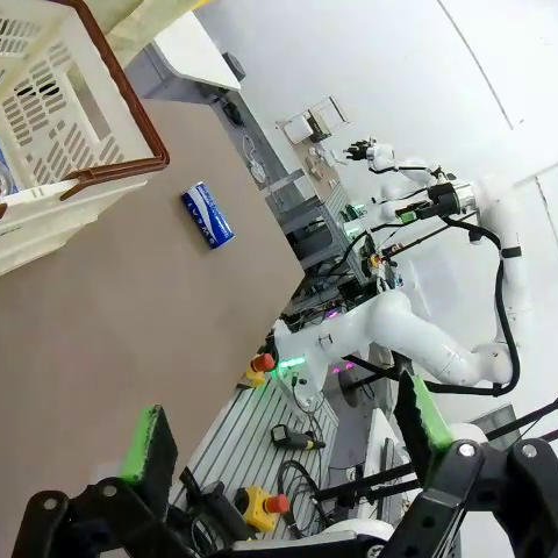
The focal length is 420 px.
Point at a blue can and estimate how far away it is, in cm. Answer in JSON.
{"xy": [199, 202], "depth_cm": 81.9}
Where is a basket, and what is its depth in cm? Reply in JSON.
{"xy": [30, 64], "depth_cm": 42.9}
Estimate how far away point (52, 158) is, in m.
0.47
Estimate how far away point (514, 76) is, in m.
3.17
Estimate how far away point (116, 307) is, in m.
0.57
